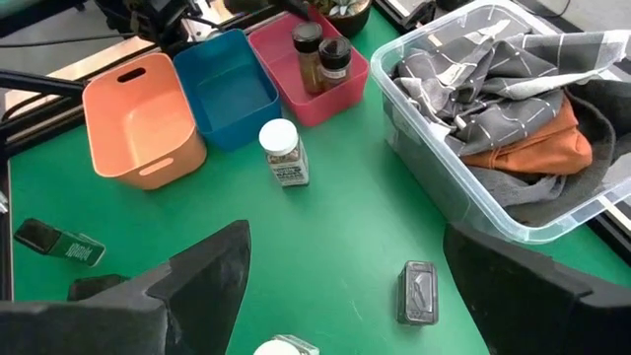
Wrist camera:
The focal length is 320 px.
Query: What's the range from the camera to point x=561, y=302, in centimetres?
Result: approximately 6.1 cm
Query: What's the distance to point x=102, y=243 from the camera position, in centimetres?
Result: approximately 46.9 cm
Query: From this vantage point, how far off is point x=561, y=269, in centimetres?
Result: approximately 7.0 cm
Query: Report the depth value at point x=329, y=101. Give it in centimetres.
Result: approximately 47.3 cm
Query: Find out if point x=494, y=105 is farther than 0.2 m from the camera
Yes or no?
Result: yes
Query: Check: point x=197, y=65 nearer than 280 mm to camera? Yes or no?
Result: no
